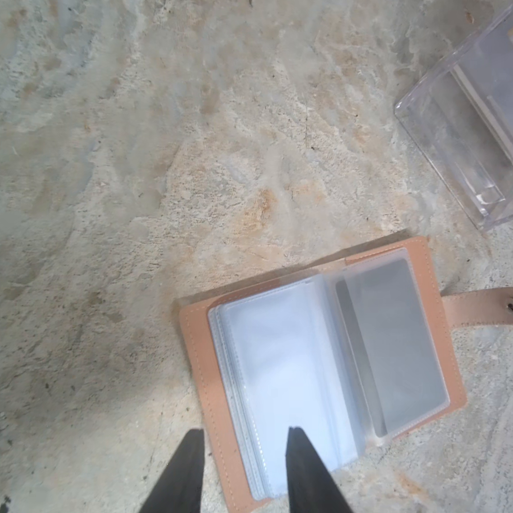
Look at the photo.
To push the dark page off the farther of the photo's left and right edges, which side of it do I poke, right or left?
right
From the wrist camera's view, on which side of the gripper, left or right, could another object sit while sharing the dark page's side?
right
